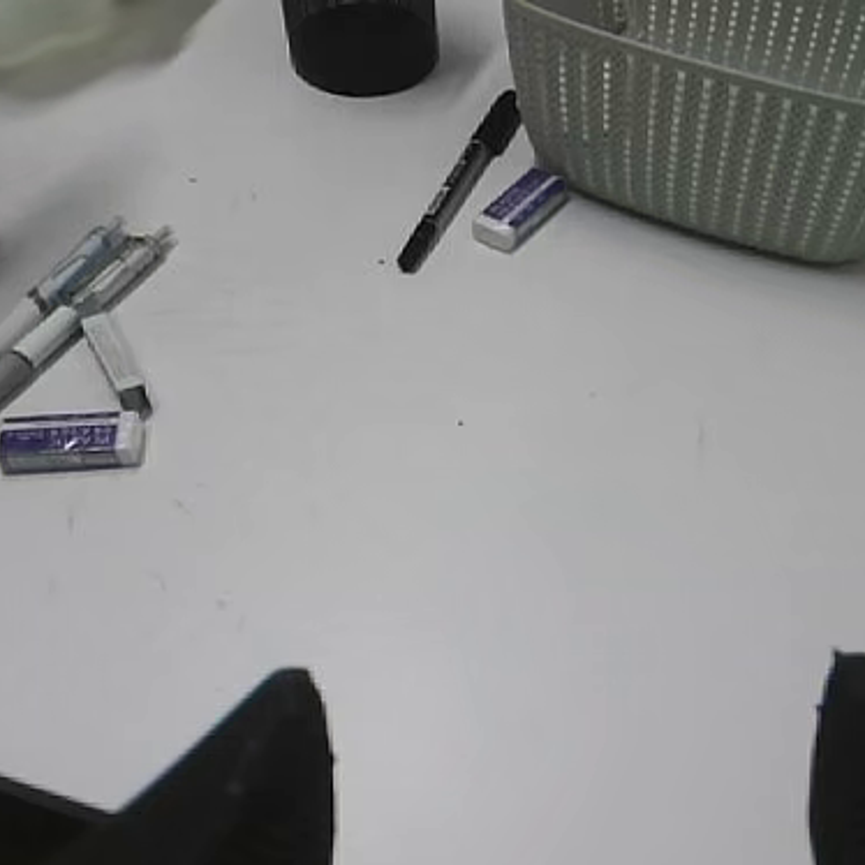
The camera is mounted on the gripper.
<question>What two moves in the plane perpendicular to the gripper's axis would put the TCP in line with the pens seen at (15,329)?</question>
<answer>22.3 centimetres to the left and 5.2 centimetres down.</answer>
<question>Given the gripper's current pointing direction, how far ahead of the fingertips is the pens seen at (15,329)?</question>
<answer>36.0 centimetres.</answer>
